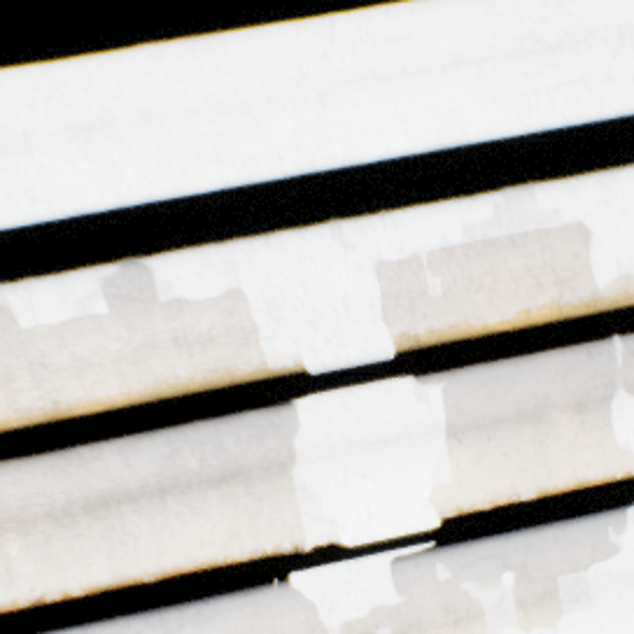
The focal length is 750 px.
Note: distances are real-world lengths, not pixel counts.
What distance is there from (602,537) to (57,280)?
2.54ft

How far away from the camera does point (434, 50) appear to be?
95cm

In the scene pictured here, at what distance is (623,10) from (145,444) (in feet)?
2.58

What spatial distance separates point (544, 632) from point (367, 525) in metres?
0.30

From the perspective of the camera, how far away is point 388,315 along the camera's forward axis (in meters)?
0.95

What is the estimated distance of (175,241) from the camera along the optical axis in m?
0.95

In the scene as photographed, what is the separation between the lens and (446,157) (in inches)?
37.4

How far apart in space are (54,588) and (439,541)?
51cm

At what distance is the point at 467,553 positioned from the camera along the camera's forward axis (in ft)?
3.14

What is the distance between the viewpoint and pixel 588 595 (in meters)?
0.96

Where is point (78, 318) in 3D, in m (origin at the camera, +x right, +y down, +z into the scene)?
(-0.28, 0.01, 0.95)

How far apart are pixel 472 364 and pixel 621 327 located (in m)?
0.20

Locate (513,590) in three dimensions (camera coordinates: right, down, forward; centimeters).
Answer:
(27, 38, 96)

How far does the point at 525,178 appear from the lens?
0.95m

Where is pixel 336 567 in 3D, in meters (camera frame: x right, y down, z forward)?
(0.03, 0.34, 0.96)

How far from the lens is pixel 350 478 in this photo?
0.95m

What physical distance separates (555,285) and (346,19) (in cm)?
40

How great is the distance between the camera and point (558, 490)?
956 mm
